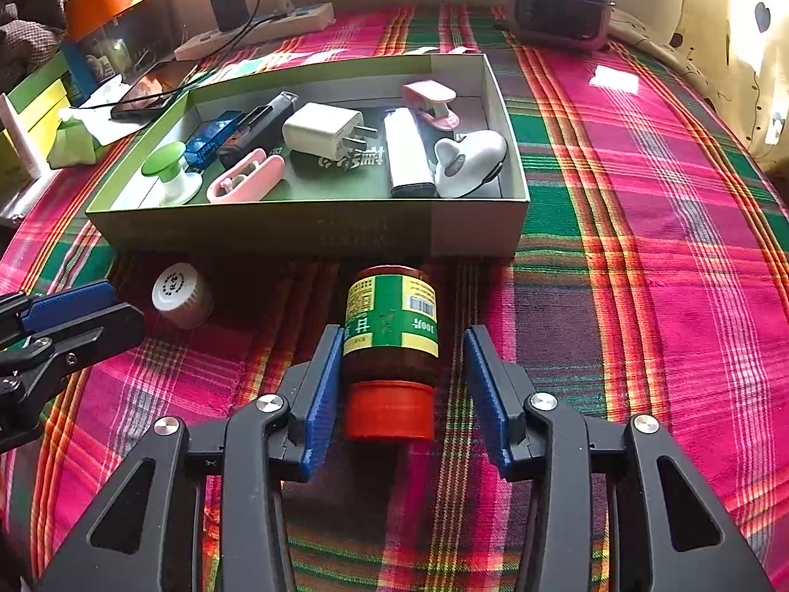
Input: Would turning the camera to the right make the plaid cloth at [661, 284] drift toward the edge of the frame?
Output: no
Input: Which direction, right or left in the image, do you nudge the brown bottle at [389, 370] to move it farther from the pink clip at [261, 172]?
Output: right
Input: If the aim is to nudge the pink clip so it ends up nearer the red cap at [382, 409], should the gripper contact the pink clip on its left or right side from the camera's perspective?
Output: left
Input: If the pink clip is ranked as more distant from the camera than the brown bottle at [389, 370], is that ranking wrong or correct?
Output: correct
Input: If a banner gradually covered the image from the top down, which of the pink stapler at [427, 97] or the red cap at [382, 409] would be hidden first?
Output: the pink stapler
